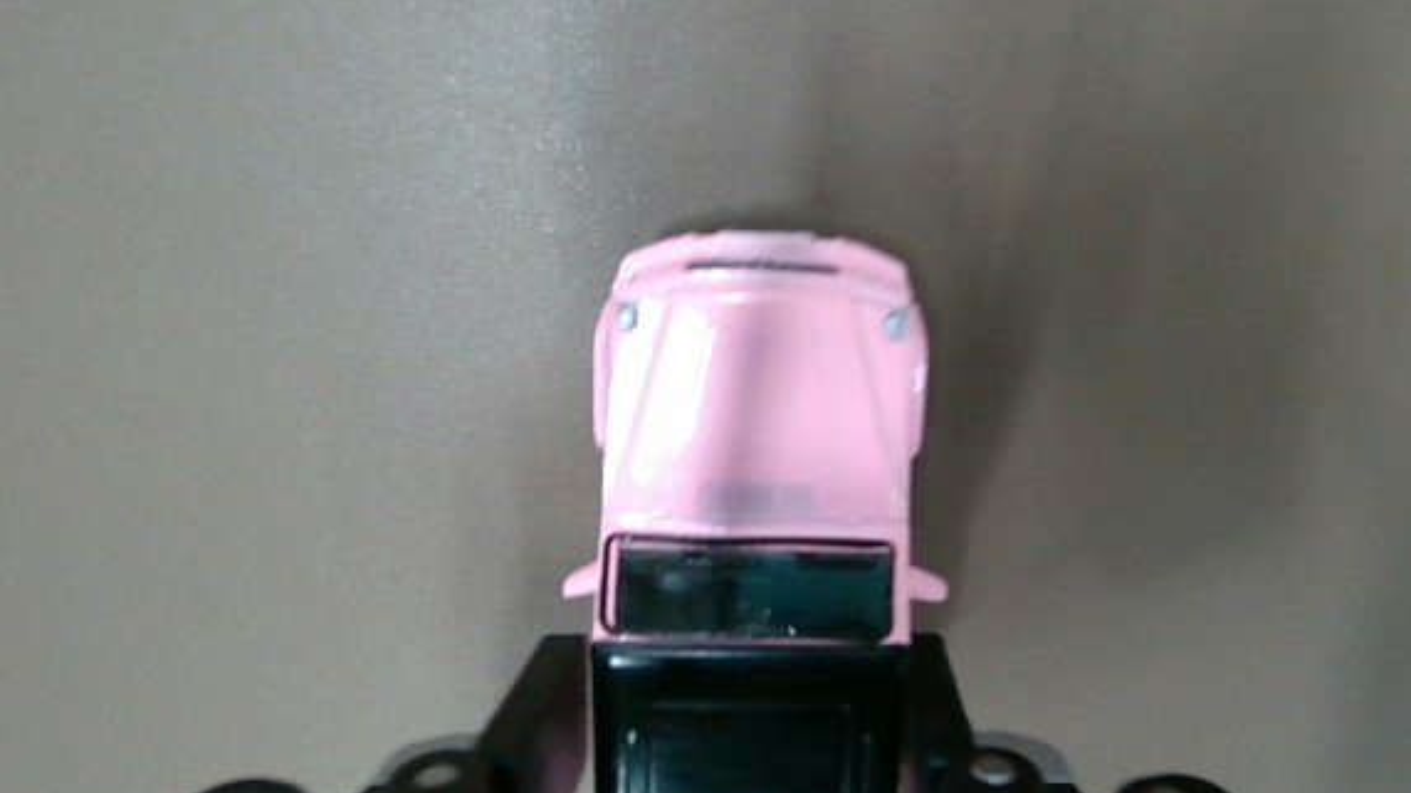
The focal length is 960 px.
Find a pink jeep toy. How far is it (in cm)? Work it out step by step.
Pixel: (759, 359)
Endpoints: (754, 639), (758, 234)
Size in pixels = √((758 - 754)² + (639 - 234)²) = 405 px
True size ≈ 6.1 cm
Depth = focal length × true size / size in pixels = 960 × 6.1 / 405 = 14.5 cm
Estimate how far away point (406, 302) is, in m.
0.163
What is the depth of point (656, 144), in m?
0.158
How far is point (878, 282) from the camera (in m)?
0.147
